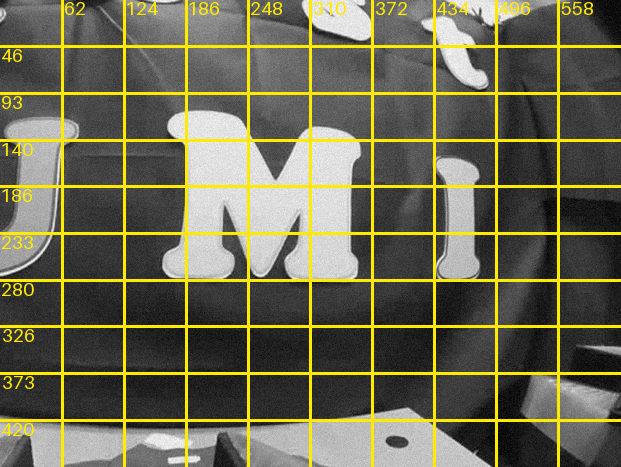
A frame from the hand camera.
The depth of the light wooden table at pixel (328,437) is 27.1 inches.
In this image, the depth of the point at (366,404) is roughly 30.0 inches.
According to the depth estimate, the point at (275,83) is 25.9 inches from the camera.
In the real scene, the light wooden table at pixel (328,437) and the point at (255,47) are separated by 34.1 inches, point to point.
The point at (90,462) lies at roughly 16.9 inches from the camera.
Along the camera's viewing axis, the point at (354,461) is 23.8 inches out.
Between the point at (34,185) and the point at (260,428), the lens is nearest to the point at (34,185).
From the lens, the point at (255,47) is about 25.9 inches away.
